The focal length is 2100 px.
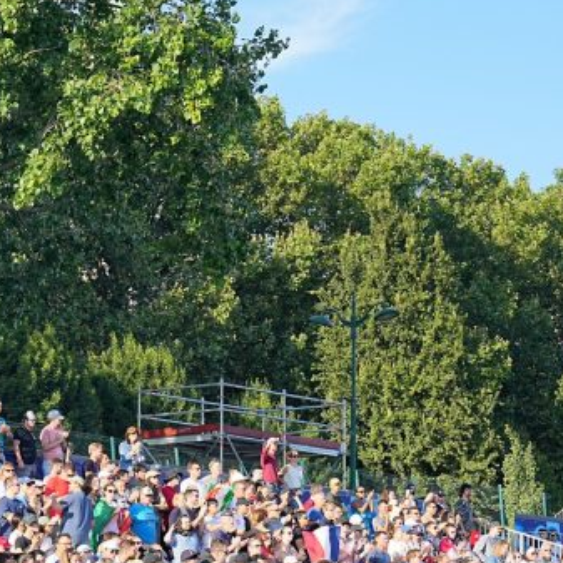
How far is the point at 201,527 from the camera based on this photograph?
2568cm

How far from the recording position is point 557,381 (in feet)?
249

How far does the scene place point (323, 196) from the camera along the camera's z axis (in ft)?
250

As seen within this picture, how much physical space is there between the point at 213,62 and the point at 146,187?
4619 mm

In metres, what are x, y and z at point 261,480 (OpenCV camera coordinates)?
(-0.31, 3.09, 32.63)

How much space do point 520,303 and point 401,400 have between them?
46.7ft

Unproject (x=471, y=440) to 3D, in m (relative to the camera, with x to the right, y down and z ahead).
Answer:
(5.96, 4.97, 66.03)

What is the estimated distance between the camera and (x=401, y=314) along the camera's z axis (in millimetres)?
67568

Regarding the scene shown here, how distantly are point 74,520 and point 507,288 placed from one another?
5161cm

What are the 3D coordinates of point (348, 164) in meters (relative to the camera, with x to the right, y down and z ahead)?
(2.41, -4.22, 76.53)

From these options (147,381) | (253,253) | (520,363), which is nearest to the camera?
(253,253)

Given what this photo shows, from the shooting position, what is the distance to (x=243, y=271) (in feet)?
229

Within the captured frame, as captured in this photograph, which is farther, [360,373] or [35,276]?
[360,373]

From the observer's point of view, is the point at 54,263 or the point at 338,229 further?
the point at 338,229

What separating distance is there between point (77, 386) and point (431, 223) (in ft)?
64.5

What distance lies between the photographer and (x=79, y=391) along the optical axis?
5948cm

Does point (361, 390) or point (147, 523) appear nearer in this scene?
point (147, 523)

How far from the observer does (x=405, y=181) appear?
3038 inches

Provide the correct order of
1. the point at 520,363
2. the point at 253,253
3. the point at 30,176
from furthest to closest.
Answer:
1. the point at 520,363
2. the point at 253,253
3. the point at 30,176

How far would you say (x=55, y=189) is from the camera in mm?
37077

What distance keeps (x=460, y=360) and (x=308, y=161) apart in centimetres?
1240

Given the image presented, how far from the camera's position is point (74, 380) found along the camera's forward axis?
5949 centimetres

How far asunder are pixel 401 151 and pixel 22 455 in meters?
45.4
